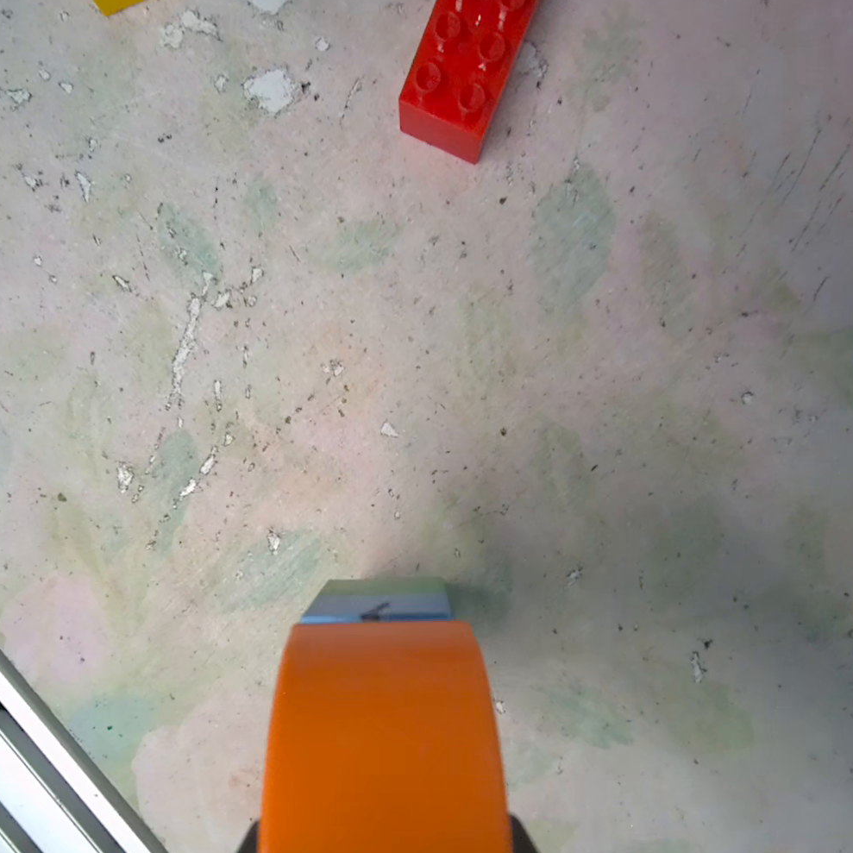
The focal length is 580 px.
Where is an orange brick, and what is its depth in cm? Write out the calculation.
Position in the image: (383, 779)
Opposite edges: (262, 814), (507, 814)
Apparent size = 507 - 262 = 245 px
True size ≈ 3.1 cm
Depth = focal length × true size / apparent size = 580 × 3.1 / 245 = 7.3 cm
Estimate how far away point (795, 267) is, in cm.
22.0
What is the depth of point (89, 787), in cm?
25.3
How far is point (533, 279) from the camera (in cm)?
22.5
